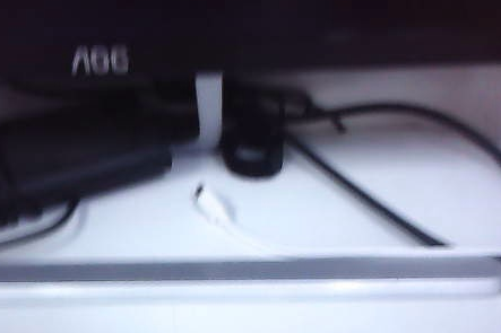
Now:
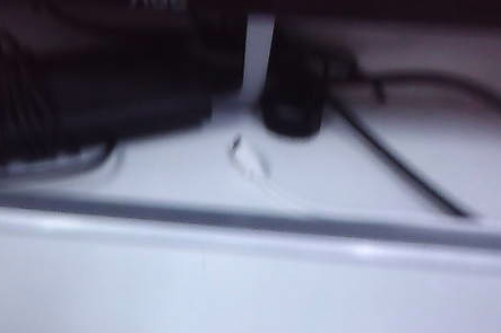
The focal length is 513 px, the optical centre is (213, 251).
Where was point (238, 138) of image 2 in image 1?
[200, 185]
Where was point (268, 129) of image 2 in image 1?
[231, 170]
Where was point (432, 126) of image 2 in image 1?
[393, 153]
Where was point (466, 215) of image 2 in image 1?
[437, 243]
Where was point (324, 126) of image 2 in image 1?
[286, 163]
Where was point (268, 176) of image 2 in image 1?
[234, 222]
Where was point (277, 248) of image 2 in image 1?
[251, 295]
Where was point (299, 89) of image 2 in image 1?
[257, 130]
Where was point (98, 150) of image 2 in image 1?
[60, 211]
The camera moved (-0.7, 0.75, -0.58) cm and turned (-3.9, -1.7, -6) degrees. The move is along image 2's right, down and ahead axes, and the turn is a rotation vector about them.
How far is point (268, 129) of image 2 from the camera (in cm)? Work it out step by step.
Match in image 1: (231, 170)
Lens distortion: small
With the camera's turn undone = (231, 170) rotated by (3.9, 1.7, 6) degrees = (257, 137)
Shift in x = 257 − 268 = -11 px
Pixels from centre = 257 − 213 = 44 px
Depth = (focal length × move right − pixels from centre × move ahead) / shift = (513 × (-0.7) − 44 × (-0.58)) / (-11) = (-359.1 − (-25.52)) / (-11) = -333.58 / (-11) = 30.3 cm
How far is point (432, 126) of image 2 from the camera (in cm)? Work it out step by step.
Match in image 1: (393, 153)
Lens distortion: small
With the camera's turn undone = (393, 153) rotated by (3.9, 1.7, 6) degrees = (424, 136)
Shift in y = 136 − 126 = 10 px
Pixels from centre = 136 − 251 = -115 px
Depth = (focal length × move down − pixels from centre × move ahead) / shift = (513 × 0.75 − (-115) × (-0.58)) / 10 = (384.75 − 66.7) / 10 = 318.05 / 10 = 31.8 cm
